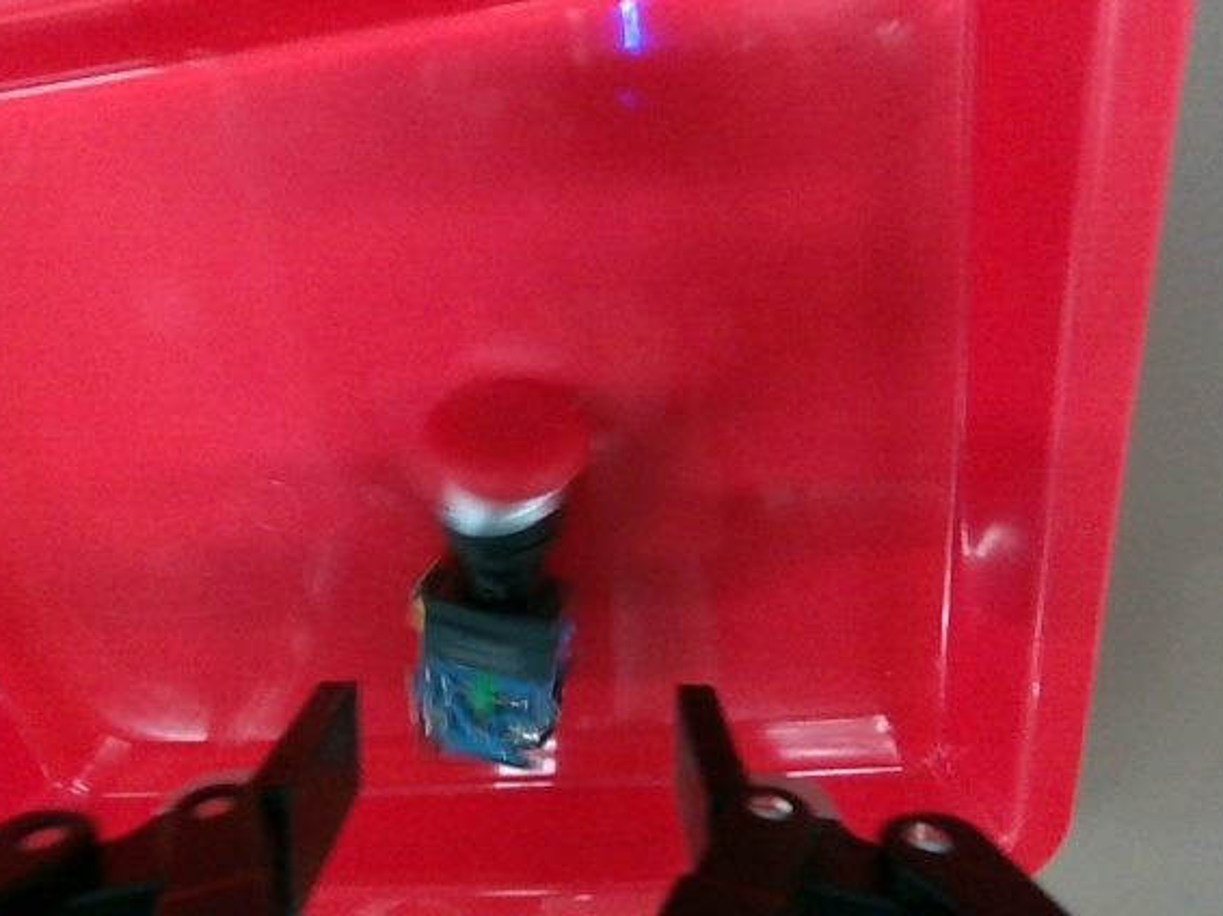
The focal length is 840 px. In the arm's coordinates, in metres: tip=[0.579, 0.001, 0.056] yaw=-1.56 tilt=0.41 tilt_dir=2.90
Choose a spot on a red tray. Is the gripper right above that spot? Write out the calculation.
Red tray: pixel (132, 312)
Spot straight below the gripper: (548, 557)
Error right in the picture ≈ -0.101 m
Error up in the picture ≈ 0.060 m
Picture right, in the arm's axes = (cos(yaw), sin(yaw)) = (cos(-1.56), sin(-1.56)) = (0.011, -1.000)
Picture up, in the arm's axes = (-sin(yaw), cos(yaw)) = (1.000, 0.011)
Move = error right · picture right + error up · picture up = -0.101 · (0.011, -1.000) + 0.060 · (1.000, 0.011) = (0.059, 0.102) m
Goal = tip + move = (0.579, 0.001) + (0.059, 0.102) = (0.638, 0.103) m
Distance to move = √(0.059² + 0.102²) = 0.118 m
Lined up (within 0.02 m)? 0.118 ≥ 0.02, so no
